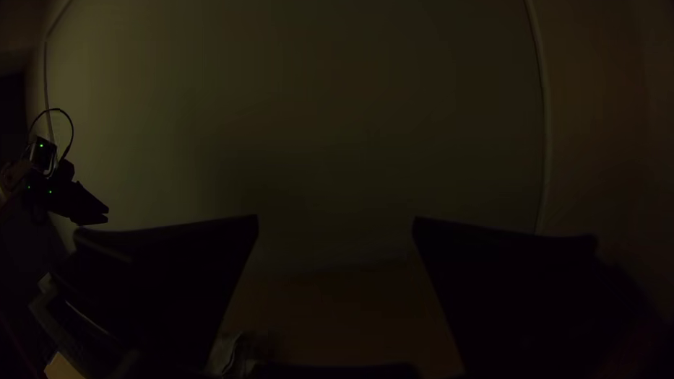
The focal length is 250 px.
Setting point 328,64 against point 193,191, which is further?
point 193,191

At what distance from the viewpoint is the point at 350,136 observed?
0.495 metres

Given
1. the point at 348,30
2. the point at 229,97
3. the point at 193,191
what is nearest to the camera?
the point at 348,30

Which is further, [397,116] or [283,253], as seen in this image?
[283,253]

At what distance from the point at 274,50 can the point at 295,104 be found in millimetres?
122

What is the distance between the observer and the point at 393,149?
502mm

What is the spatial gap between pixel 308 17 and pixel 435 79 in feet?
0.941

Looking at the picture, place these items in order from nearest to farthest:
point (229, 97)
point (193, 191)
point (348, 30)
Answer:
point (348, 30), point (229, 97), point (193, 191)

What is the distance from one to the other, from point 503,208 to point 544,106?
296mm

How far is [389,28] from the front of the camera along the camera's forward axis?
406 millimetres

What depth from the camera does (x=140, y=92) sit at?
46.8 centimetres

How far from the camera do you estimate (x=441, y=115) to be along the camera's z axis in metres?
0.471

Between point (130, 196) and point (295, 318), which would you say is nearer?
point (295, 318)

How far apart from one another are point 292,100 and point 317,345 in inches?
18.96

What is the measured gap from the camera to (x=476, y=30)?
39.2 cm

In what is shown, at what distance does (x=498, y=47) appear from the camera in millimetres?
401

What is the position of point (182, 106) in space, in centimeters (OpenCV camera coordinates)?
(-36.7, -18.6, 48.1)

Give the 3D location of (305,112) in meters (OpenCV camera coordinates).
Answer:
(-0.063, -0.153, 0.480)

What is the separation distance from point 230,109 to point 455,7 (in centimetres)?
53.9

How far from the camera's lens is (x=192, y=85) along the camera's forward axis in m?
0.461

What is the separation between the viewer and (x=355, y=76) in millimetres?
448

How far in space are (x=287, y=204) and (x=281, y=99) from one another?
23.4cm

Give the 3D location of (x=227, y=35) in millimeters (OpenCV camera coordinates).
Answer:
(-235, -322, 415)
